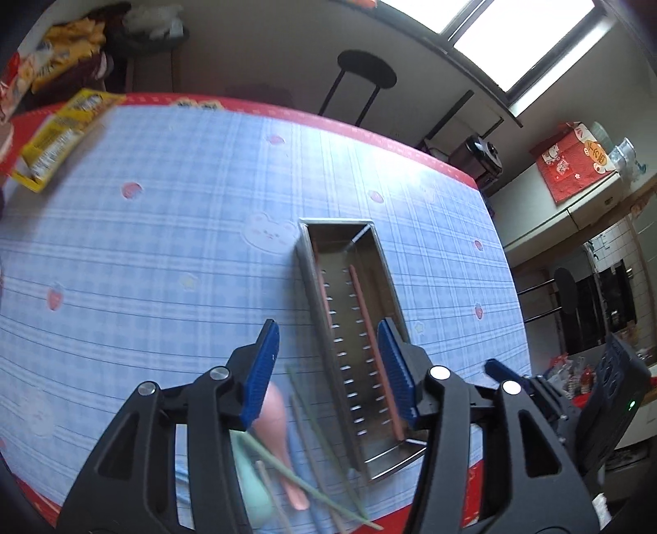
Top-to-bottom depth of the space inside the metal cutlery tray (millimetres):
39
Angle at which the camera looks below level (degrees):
57
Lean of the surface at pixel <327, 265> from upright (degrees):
89
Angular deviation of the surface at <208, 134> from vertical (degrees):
90
